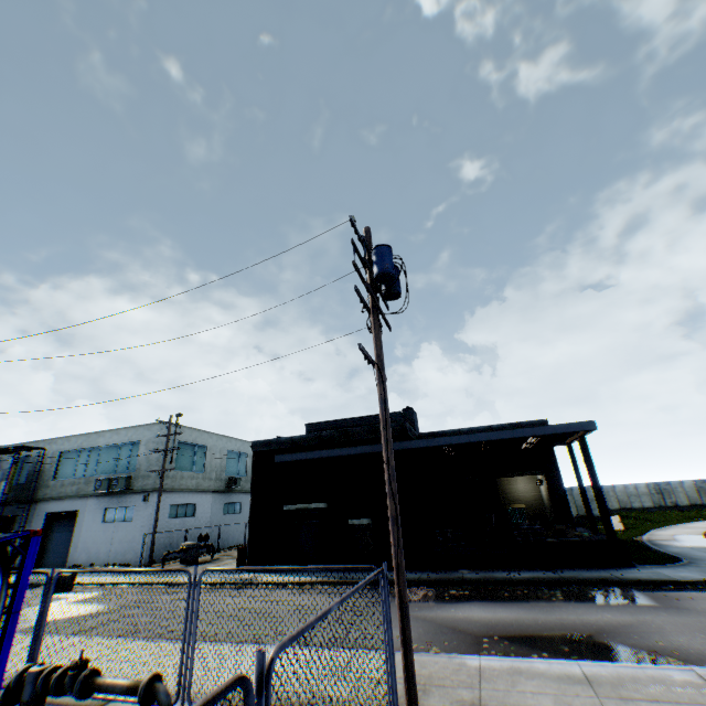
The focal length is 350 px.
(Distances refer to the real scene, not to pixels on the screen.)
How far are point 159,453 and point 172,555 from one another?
301 inches

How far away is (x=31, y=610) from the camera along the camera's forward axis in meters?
14.9

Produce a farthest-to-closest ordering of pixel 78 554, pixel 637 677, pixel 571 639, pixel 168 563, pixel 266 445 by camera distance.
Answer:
pixel 78 554, pixel 168 563, pixel 266 445, pixel 571 639, pixel 637 677

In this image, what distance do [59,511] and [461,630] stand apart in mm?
32860

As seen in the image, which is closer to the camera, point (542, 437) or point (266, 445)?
point (542, 437)

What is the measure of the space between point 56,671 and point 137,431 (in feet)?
89.1

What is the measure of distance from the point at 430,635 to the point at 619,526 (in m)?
28.5

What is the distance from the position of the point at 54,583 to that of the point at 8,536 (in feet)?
4.55

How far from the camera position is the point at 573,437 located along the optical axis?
1838cm

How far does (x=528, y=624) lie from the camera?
9680 mm

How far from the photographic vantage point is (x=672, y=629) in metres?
8.77

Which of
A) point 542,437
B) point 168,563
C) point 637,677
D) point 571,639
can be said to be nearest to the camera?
point 637,677

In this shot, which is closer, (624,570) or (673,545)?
(624,570)

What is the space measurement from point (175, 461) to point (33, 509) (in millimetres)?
12809

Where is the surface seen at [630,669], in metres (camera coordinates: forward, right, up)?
(6.57, 5.17, -5.89)

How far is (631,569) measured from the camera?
1439 centimetres

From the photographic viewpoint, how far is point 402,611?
20.0 feet

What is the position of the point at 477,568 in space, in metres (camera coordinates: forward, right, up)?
(16.48, 5.80, -10.07)

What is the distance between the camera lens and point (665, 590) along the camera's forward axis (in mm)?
11984

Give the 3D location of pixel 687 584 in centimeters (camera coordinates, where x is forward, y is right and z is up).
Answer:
(1230, 1166, -805)

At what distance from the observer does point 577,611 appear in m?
10.5

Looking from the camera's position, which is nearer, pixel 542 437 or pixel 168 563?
pixel 542 437

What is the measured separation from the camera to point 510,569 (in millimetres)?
15867
